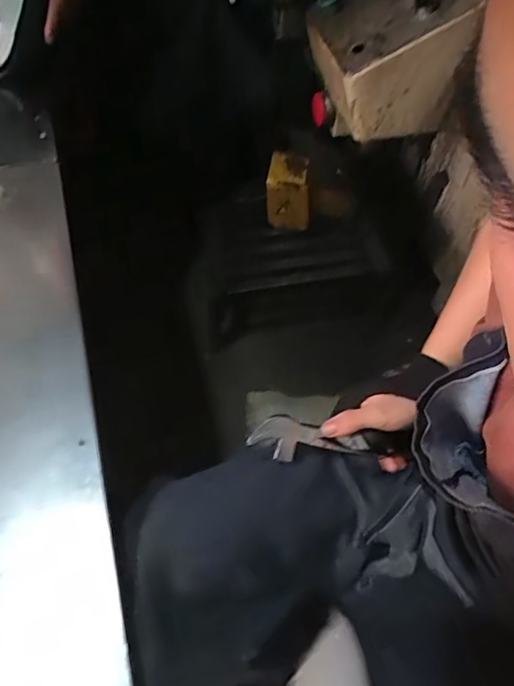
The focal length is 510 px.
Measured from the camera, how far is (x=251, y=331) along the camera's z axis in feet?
4.510

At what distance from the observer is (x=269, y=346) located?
139.8 centimetres

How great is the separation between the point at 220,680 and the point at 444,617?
10.69 inches

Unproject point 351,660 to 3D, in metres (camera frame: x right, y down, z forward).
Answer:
(0.075, 0.253, 0.404)

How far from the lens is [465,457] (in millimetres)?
424

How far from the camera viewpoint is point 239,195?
1.626 meters

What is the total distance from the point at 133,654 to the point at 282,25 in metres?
1.322

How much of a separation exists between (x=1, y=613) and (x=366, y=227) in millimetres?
1191

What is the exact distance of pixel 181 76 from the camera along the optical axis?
1205 millimetres

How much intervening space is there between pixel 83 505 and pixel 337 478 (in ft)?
0.806

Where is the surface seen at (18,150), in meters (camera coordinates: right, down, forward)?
(-0.356, -0.289, 0.757)

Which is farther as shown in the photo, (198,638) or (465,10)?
(465,10)

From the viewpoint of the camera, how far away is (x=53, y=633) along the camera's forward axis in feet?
1.371

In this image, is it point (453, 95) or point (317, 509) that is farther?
point (453, 95)

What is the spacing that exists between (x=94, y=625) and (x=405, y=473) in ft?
1.055

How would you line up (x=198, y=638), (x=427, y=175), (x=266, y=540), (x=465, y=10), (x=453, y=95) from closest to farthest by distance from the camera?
(x=198, y=638) → (x=266, y=540) → (x=465, y=10) → (x=453, y=95) → (x=427, y=175)

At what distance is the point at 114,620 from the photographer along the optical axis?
42.2cm

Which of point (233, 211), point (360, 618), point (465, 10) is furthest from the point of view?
point (233, 211)

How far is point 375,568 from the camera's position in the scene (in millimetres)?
536

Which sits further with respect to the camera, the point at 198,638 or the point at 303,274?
the point at 303,274

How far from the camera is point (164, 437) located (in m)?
1.341

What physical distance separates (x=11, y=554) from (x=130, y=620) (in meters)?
0.122

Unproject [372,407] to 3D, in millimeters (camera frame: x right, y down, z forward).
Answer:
(112, 63, 490)
